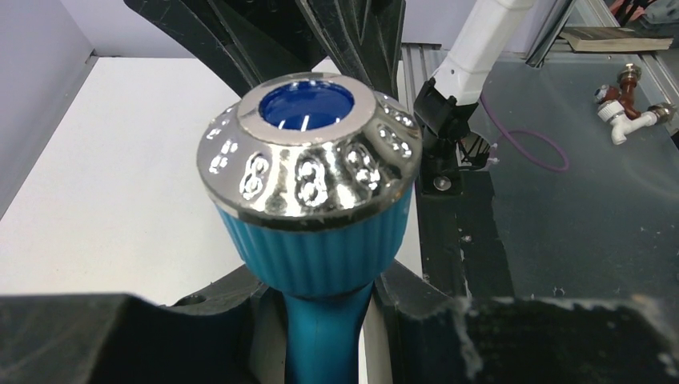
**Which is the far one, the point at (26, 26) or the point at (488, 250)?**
The point at (26, 26).

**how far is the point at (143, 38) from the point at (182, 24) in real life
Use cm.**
About 79.3 centimeters.

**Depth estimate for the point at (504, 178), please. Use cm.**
About 61.3 centimeters.

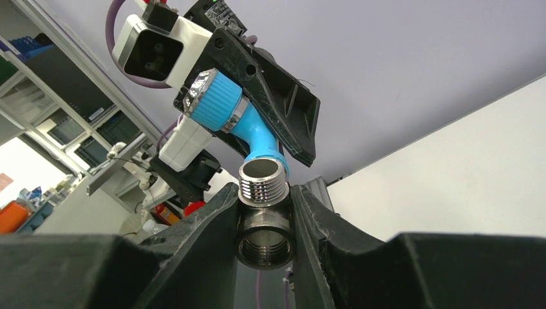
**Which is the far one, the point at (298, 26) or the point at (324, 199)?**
The point at (324, 199).

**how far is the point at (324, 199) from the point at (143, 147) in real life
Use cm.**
About 61.9 centimeters.

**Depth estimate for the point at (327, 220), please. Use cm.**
About 9.0 centimeters.

